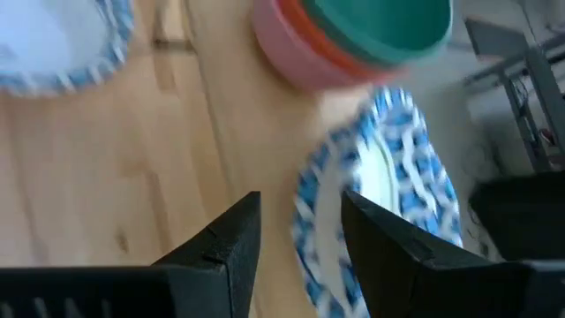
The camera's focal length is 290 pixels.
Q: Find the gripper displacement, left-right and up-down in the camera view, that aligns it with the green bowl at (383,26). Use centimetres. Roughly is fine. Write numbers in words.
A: eight centimetres to the right; eight centimetres up
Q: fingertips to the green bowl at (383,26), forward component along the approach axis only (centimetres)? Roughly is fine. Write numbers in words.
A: eighteen centimetres
